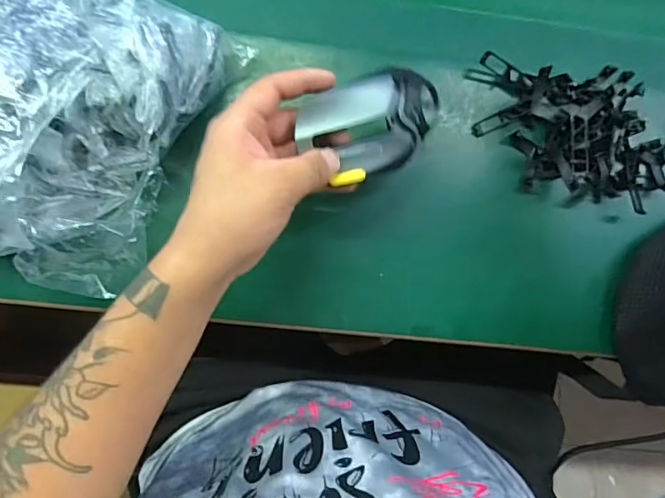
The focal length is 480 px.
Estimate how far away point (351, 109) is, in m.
0.321
